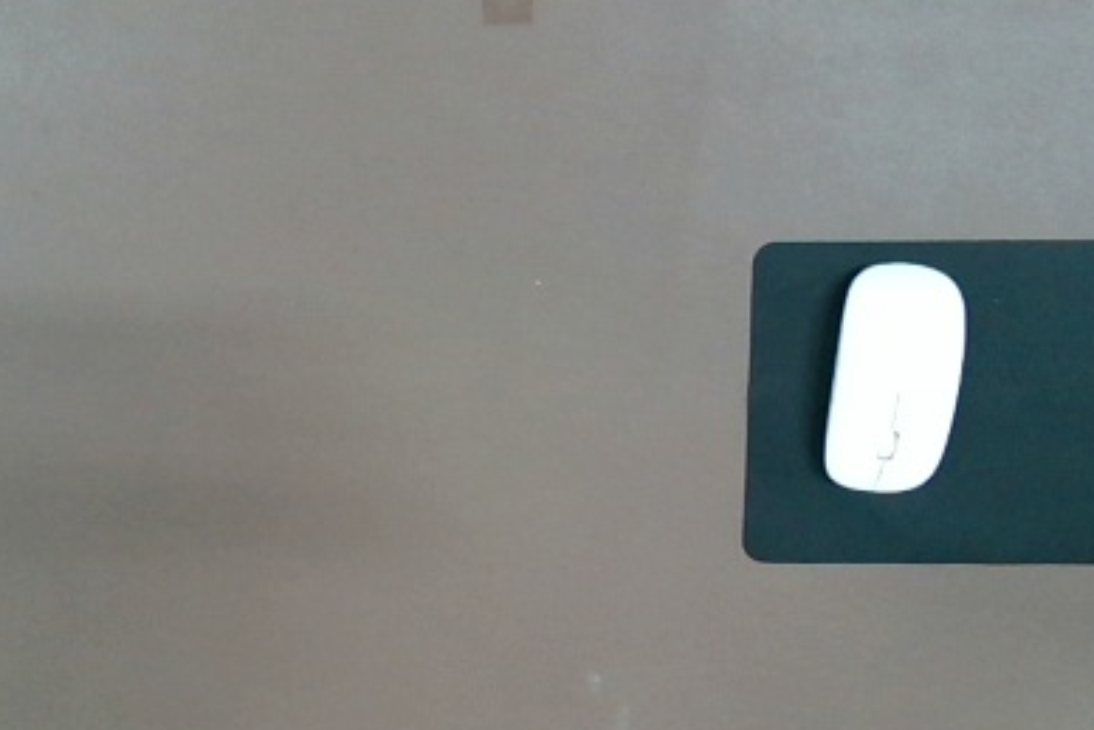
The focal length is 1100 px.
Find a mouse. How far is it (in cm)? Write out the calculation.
Location: (898, 373)
Edge pixels: (881, 491), (912, 262)
Size in the image = √((912 − 881)² + (491 − 262)²) = 231 px
Real size ≈ 11.2 cm
Depth = focal length × real size / size in the image = 1100 × 11.2 / 231 = 53.3 cm
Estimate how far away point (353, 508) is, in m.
0.566
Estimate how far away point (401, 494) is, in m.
0.563
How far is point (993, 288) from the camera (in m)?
0.525
